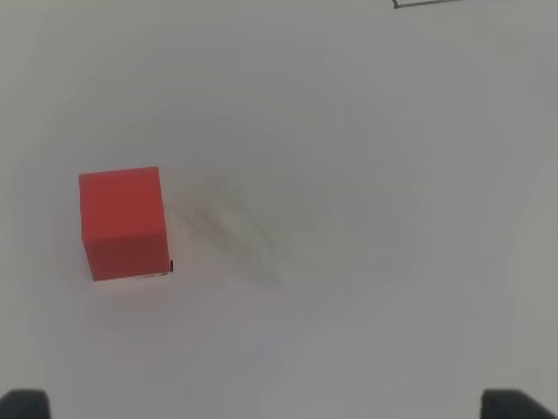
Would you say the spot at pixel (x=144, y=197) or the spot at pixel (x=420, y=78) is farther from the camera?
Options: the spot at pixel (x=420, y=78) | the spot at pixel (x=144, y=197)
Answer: the spot at pixel (x=420, y=78)
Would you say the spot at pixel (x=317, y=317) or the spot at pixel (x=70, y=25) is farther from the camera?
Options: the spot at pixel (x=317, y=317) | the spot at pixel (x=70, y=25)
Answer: the spot at pixel (x=70, y=25)
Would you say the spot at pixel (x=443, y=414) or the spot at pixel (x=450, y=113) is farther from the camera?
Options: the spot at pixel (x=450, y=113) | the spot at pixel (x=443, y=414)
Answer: the spot at pixel (x=450, y=113)
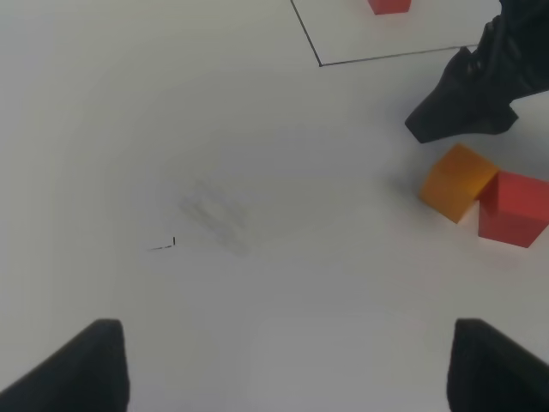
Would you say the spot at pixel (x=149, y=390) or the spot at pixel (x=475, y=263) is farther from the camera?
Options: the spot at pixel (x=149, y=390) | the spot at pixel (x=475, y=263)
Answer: the spot at pixel (x=475, y=263)
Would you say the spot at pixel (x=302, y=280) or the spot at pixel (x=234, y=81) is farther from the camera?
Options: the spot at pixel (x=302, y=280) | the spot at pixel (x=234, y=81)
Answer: the spot at pixel (x=234, y=81)
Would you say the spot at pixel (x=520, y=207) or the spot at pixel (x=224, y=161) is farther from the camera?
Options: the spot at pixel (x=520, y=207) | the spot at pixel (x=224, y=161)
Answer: the spot at pixel (x=224, y=161)
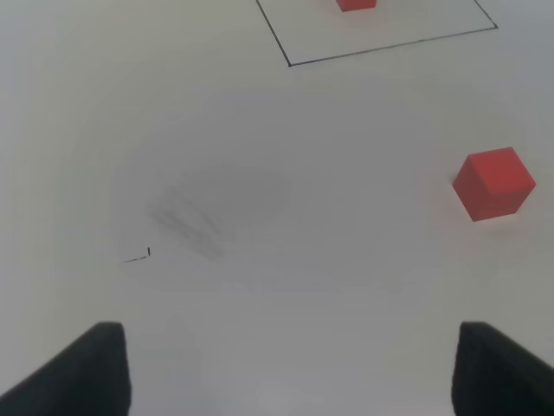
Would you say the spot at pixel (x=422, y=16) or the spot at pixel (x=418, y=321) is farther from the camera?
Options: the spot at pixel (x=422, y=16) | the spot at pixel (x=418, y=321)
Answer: the spot at pixel (x=422, y=16)
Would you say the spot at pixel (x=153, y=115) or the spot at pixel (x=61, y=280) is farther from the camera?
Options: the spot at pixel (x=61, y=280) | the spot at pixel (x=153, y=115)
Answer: the spot at pixel (x=153, y=115)
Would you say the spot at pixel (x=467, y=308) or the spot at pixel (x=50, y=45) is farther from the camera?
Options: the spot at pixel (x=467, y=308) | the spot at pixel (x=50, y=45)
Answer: the spot at pixel (x=50, y=45)
